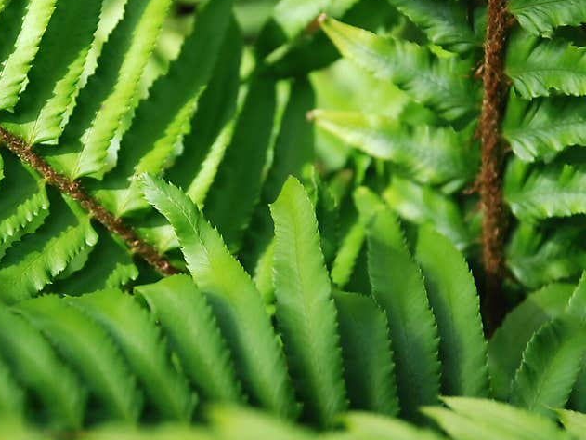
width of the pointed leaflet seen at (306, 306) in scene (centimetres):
1.1
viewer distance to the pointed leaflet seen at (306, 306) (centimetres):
24.8
